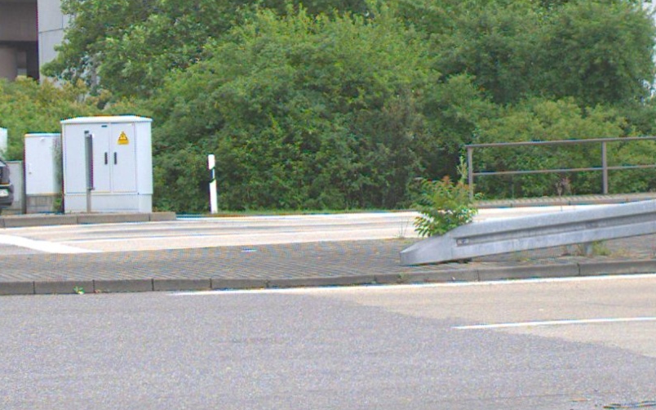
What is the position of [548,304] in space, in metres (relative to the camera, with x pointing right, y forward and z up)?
(1.72, 21.88, -0.77)

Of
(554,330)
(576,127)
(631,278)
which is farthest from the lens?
(576,127)

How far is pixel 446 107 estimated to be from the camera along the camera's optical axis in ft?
170

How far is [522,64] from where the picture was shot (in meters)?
53.7

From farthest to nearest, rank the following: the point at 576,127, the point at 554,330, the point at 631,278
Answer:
1. the point at 576,127
2. the point at 631,278
3. the point at 554,330

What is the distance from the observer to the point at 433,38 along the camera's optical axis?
2130 inches

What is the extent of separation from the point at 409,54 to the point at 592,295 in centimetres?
2841

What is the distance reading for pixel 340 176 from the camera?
167ft

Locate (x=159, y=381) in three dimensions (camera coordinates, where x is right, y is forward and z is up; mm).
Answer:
(-971, 16139, -1012)

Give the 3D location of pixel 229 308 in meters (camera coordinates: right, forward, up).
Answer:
(-0.76, 21.76, -0.80)

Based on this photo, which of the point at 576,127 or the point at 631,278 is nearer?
the point at 631,278

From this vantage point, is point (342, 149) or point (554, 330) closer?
point (554, 330)

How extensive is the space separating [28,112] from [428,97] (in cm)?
786

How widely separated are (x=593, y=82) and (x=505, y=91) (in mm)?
2355

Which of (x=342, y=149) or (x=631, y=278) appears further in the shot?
(x=342, y=149)

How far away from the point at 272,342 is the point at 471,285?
5.95 metres

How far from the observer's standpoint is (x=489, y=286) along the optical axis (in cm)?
2428

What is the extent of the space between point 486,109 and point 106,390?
119 ft

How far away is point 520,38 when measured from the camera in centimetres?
5364

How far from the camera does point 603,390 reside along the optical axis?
1541 cm

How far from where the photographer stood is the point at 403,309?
21.2m

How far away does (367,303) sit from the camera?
2212cm

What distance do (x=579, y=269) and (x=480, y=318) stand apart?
4.64 metres
